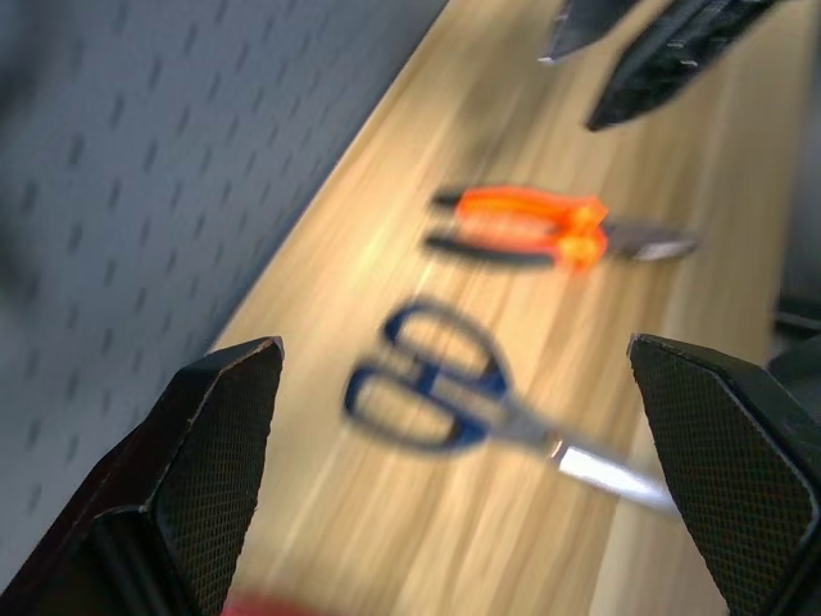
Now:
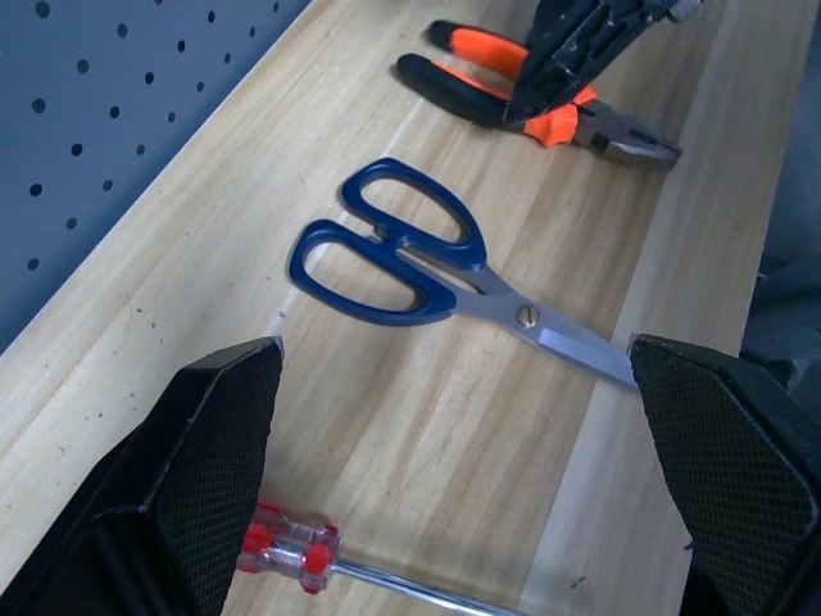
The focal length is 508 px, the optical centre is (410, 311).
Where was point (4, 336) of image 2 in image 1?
hidden
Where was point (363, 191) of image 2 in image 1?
[401, 328]
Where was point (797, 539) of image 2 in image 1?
on the gripper
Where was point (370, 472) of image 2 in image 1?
[422, 595]
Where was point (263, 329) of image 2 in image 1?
[320, 467]
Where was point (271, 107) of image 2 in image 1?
[315, 254]
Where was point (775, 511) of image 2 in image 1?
on the gripper
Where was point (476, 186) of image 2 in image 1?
[498, 314]
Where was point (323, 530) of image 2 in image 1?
out of view
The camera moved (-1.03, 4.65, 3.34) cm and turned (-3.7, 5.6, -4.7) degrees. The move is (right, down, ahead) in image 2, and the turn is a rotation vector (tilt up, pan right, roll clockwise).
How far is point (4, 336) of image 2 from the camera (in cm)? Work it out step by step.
Match in image 1: hidden, so can't triangulate
Depth ≈ 22.0 cm
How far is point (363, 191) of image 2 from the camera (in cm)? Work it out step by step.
Match in image 1: (401, 328)
Lens distortion: small
Corrected for the turn = (401, 328) rotated by (3.7, -5.6, 4.7) degrees = (351, 292)
Parallax in y = 292 − 191 = 101 px
Pixels from centre = 292 − 311 = -19 px
Depth = (focal length × move down − pixels from centre × move ahead) / parallax = (508 × 4.65 − (-19) × 3.34) / 101 = (2362.2 − (-63.46)) / 101 = 2425.66 / 101 = 24.0 cm
